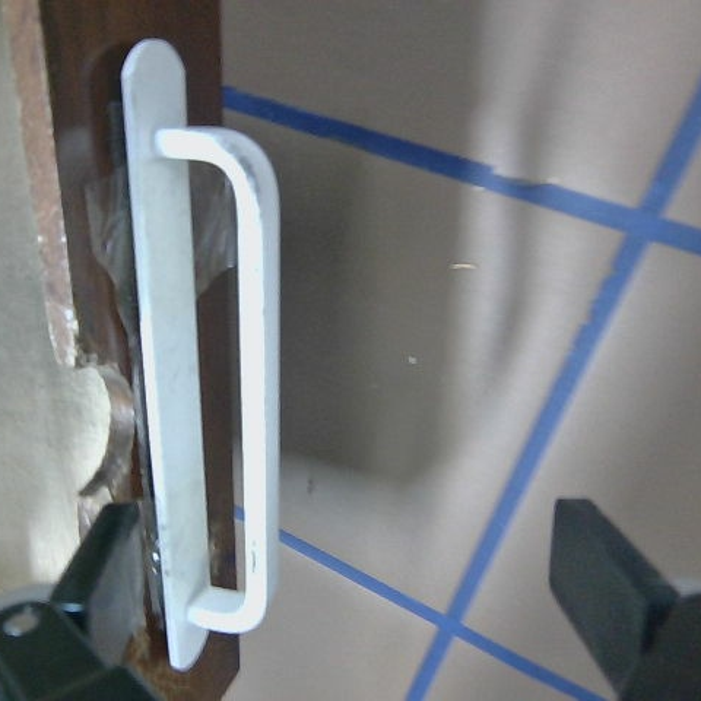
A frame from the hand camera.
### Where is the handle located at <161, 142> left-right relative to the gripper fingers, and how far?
left by 4.5 cm

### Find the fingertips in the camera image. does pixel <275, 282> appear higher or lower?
higher

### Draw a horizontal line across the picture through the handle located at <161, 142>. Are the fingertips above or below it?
below

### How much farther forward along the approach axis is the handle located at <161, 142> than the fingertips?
roughly 2.7 cm

